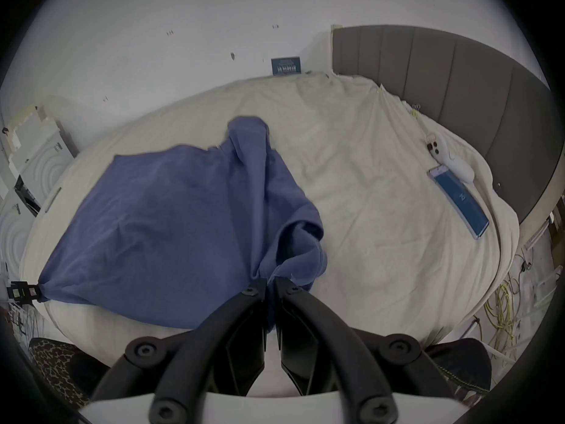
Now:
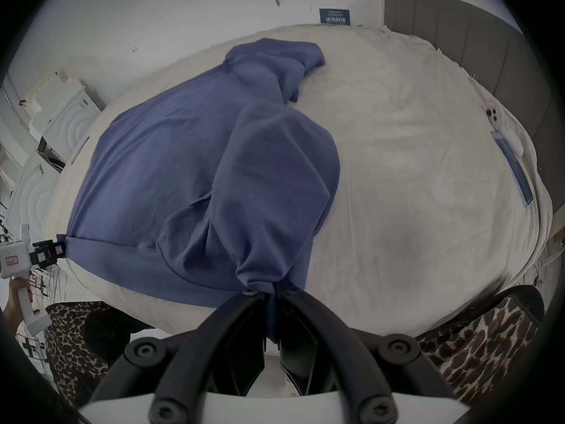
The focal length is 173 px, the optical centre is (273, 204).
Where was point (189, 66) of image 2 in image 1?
[146, 130]
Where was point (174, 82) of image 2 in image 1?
[130, 150]
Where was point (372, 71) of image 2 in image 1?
[294, 138]
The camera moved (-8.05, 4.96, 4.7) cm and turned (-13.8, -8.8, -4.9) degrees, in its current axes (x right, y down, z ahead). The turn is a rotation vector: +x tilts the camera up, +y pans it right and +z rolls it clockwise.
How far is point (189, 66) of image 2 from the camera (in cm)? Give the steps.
Same point in image 1: (146, 130)
Lens distortion: too large to triangulate
Estimated depth ≈ 44.1 cm
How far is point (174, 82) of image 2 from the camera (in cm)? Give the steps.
Same point in image 1: (130, 150)
Lens distortion: too large to triangulate
Estimated depth ≈ 37.1 cm
